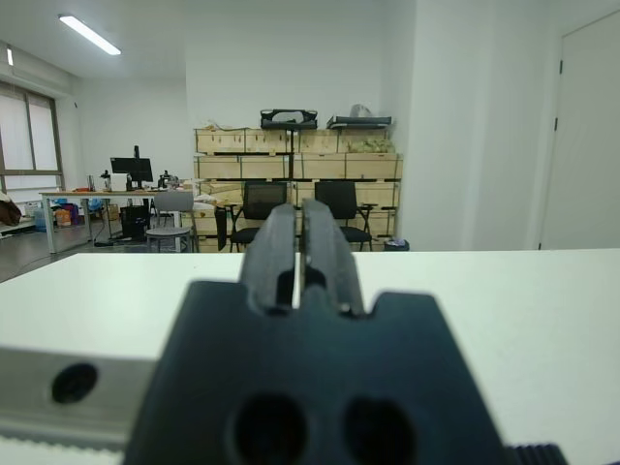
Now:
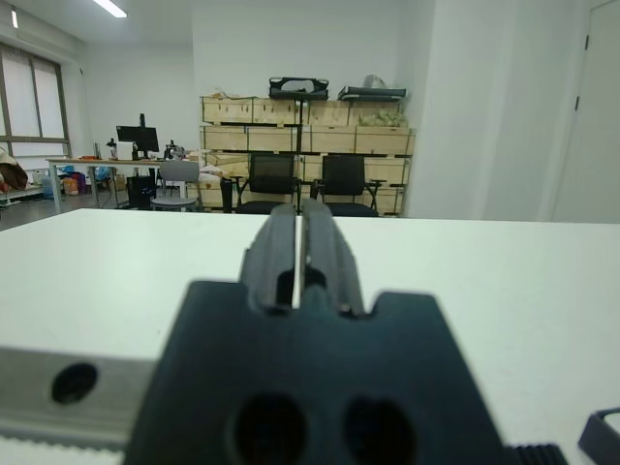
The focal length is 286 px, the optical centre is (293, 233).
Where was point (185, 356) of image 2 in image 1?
on the gripper
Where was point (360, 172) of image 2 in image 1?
[352, 197]
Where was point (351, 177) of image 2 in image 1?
[343, 202]
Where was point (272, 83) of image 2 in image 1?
[263, 115]
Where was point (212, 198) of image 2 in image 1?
[207, 226]
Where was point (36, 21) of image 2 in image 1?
[31, 59]
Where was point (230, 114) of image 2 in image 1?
[223, 145]
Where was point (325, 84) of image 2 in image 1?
[313, 115]
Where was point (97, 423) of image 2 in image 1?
on the gripper
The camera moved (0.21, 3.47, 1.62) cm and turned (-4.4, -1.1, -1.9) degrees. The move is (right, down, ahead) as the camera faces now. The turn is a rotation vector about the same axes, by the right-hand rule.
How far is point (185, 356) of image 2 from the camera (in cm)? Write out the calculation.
Match in image 1: it moves with the camera, so can't triangulate
Depth by eye ~ 4.7 cm
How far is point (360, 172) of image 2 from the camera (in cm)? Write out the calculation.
Match in image 1: (352, 197)
Lens distortion: small
Without the rotation = (352, 197) rotated by (4.4, 1.1, 1.9) degrees = (360, 176)
Shift in y = 176 - 172 = 4 px, too small to triangulate
Depth by eye ~ 266.8 cm
